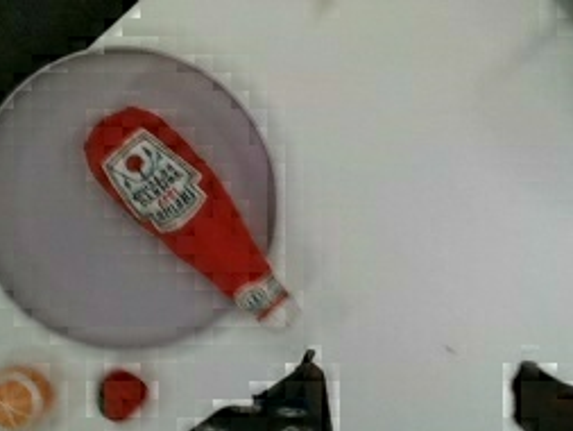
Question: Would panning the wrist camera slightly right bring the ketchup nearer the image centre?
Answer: no

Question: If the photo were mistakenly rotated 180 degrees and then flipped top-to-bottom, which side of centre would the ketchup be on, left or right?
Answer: right

